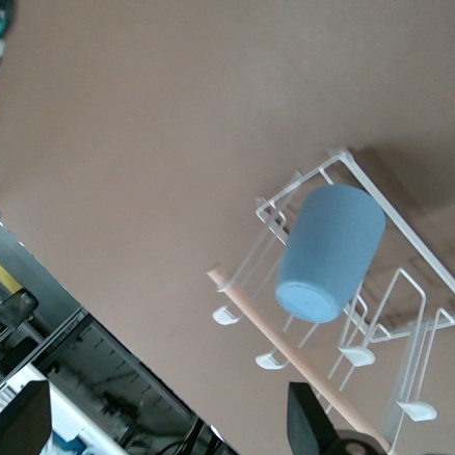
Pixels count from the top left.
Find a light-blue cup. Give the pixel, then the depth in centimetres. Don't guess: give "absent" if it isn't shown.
[332, 252], 31.0 cm

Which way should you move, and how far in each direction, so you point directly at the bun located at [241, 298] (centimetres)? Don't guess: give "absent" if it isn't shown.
absent

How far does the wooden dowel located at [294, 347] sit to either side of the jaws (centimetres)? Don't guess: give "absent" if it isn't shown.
Right: 9.6 cm

